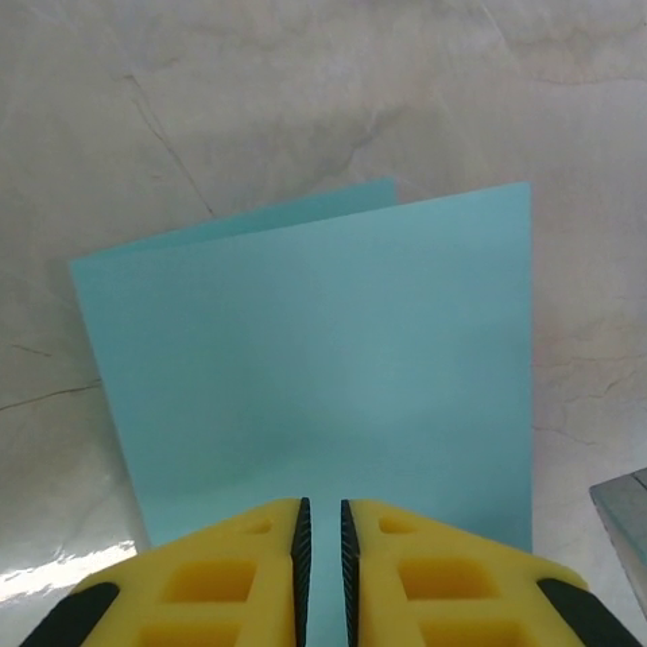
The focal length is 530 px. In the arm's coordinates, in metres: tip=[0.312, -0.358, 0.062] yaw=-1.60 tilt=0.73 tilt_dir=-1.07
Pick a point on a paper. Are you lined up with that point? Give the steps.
Paper: pixel (326, 360)
Spot straight below the gripper: (229, 467)
Error right in the picture: about 0.023 m
Error up in the picture: about 0.023 m
Picture right, in the arm's axes = (cos(yaw), sin(yaw)) = (cos(-1.60), sin(-1.60)) = (-0.029, -1.000)
Picture up, in the arm's axes = (-sin(yaw), cos(yaw)) = (1.000, -0.029)
Move = error right * picture right + error up * picture up = 0.023 * (-0.029, -1.000) + 0.023 * (1.000, -0.029) = (0.022, -0.024) m
Goal = tip + move = (0.312, -0.358) + (0.022, -0.024) = (0.334, -0.382) m
Distance to move = sqrt(0.022^2 + (-0.024)^2) = 0.033 m
Lined up (within 0.02 m)? 0.033 >= 0.02, so no
